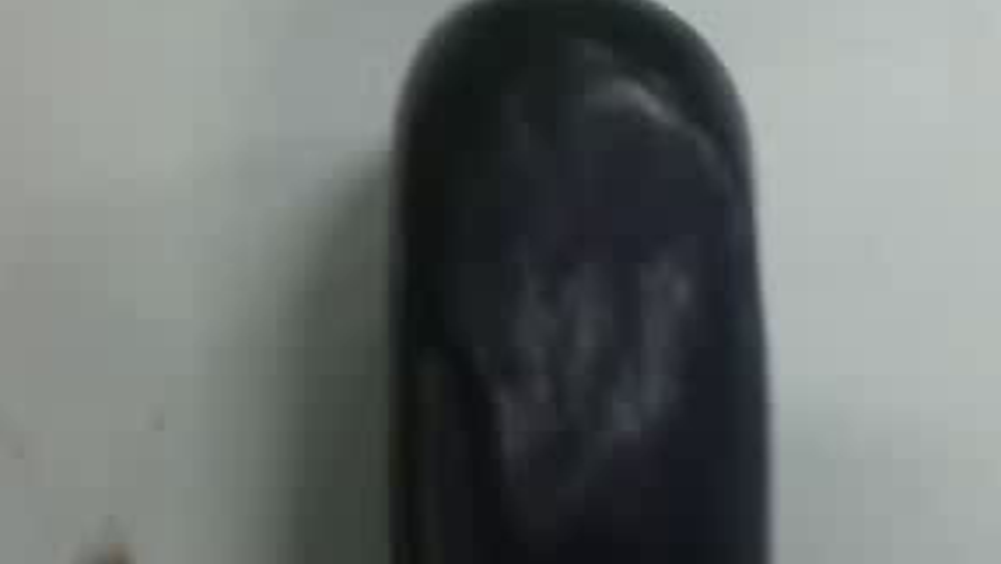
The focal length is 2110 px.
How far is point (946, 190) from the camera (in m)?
0.244
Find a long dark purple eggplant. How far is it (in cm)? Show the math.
Position in the image: (582, 478)
Edges: (397, 539), (764, 534)
Span in the image = sqrt((764 - 397)**2 + (539 - 534)**2) = 367 px
True span ~ 3.5 cm
Depth = focal length * true span / span in the image = 2110 * 3.5 / 367 = 20.1 cm
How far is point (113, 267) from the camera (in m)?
0.247
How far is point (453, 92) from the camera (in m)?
0.207
